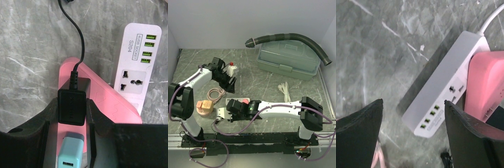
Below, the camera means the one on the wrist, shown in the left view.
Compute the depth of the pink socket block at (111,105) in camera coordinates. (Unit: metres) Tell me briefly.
From the viewpoint of this photo, the pink socket block at (111,105) is 0.197 m away.
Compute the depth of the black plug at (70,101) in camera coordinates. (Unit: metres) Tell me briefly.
From the viewpoint of this photo, the black plug at (70,101) is 0.134 m away.
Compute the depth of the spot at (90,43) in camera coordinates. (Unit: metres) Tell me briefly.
From the viewpoint of this photo, the spot at (90,43) is 0.216 m away.
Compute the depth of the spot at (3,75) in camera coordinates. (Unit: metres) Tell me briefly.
From the viewpoint of this photo, the spot at (3,75) is 0.189 m away.
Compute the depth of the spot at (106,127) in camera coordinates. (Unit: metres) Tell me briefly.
From the viewpoint of this photo, the spot at (106,127) is 0.079 m away.
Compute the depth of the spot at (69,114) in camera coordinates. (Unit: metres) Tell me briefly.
From the viewpoint of this photo, the spot at (69,114) is 0.137 m away.
